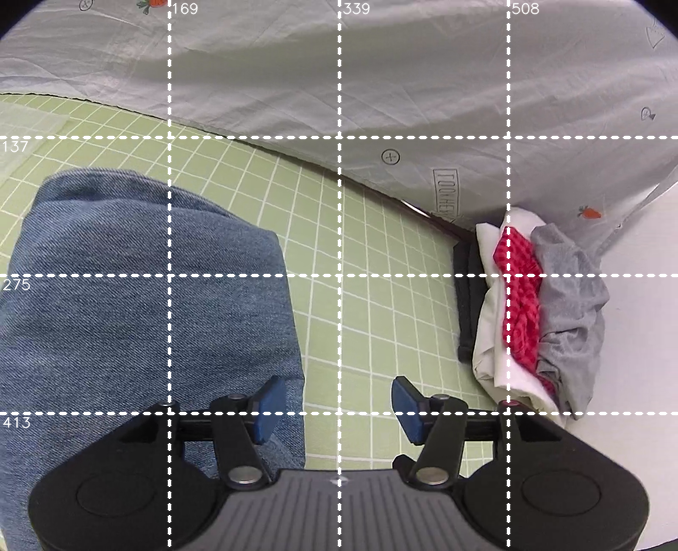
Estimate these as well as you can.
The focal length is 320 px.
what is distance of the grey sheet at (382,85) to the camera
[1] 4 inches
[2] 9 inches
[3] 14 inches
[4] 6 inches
3
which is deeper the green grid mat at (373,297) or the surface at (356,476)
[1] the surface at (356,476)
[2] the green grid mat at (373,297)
2
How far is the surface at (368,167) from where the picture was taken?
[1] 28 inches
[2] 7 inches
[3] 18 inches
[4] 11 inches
3
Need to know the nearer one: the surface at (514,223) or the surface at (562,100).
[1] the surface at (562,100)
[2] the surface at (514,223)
1
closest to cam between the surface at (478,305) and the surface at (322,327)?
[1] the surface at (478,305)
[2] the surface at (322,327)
2
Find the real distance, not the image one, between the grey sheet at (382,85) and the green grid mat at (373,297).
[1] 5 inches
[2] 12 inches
2
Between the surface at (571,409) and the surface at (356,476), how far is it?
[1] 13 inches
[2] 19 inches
2
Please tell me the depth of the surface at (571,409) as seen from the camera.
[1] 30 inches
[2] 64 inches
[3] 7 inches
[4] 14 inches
4
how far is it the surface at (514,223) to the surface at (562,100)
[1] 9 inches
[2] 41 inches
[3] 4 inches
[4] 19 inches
1
